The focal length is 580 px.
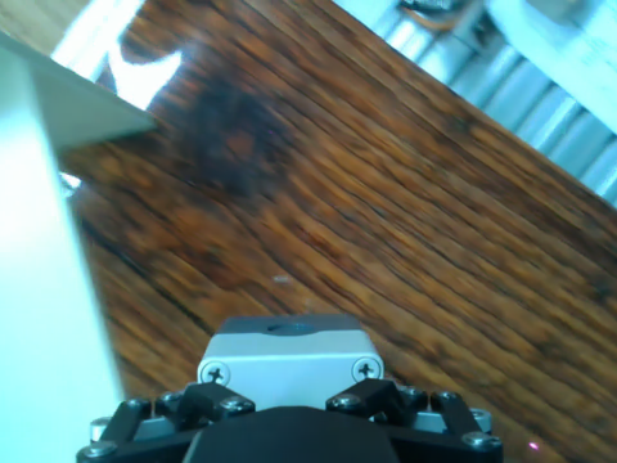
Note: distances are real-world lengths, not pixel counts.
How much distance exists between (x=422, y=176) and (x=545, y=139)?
0.13 m

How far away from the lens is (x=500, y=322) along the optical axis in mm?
600

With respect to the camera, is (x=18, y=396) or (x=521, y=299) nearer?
(x=18, y=396)

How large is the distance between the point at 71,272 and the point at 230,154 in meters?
0.28

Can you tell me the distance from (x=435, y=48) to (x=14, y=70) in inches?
15.89

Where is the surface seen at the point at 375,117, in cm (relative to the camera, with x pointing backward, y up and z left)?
(-59.6, 11.7, -6.9)

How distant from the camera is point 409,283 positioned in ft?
1.97

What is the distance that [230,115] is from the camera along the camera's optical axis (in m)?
0.60

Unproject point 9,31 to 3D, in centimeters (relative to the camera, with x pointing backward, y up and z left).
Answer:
(-60.3, 20.8, 31.2)

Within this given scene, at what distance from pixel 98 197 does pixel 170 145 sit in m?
0.09

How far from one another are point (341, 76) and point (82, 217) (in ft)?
1.01

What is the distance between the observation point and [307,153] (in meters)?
0.60

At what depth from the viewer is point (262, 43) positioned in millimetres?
596

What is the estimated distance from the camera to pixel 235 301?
60.8 cm

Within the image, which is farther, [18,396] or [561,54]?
[561,54]

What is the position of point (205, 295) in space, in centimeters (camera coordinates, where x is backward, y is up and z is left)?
(-60.9, -6.7, 10.9)

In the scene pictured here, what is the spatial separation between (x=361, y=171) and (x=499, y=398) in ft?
0.89

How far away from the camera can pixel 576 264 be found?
1.956 feet

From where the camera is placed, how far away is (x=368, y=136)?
23.50 inches

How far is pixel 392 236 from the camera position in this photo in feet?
1.97
